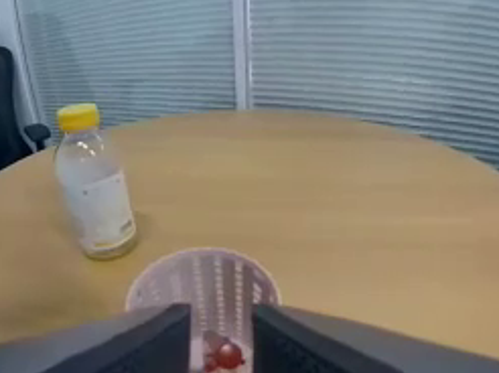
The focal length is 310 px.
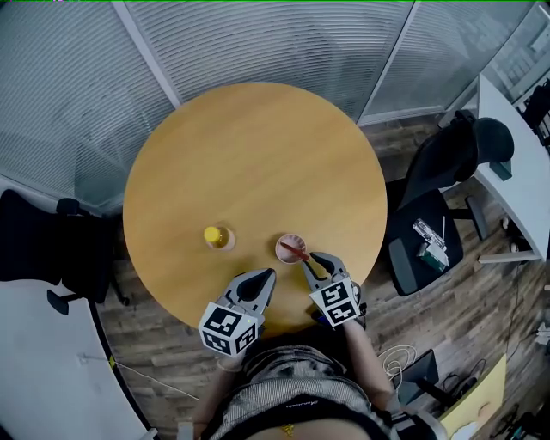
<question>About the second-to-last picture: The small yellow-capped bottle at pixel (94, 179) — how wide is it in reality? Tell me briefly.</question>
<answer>To grasp the small yellow-capped bottle at pixel (94, 179), the gripper must open about 6.6 cm.</answer>
